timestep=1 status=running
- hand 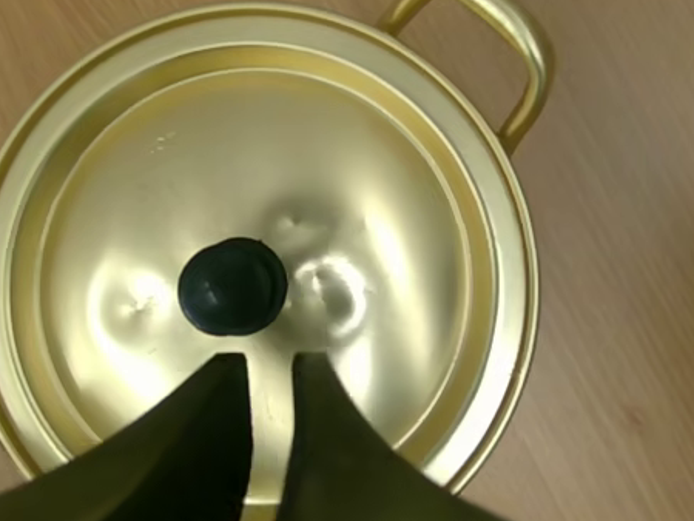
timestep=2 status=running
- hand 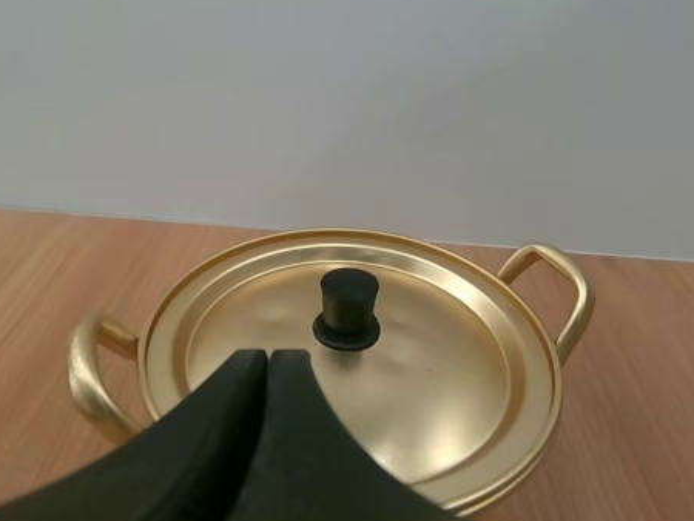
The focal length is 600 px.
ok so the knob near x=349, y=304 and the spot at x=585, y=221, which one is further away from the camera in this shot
spot at x=585, y=221
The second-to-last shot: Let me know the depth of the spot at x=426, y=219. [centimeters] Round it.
17
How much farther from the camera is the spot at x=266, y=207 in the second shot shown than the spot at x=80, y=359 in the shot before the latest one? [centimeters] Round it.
26
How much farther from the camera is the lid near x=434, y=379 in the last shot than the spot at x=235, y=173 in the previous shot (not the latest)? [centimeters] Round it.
4
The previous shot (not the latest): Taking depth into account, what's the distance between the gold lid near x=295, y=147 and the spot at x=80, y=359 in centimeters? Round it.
9
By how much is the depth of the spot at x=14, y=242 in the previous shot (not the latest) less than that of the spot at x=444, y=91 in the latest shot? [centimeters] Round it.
21
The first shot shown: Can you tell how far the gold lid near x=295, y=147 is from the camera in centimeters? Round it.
17
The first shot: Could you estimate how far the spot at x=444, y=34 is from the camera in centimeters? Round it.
25
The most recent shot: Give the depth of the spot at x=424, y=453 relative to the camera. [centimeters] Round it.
19
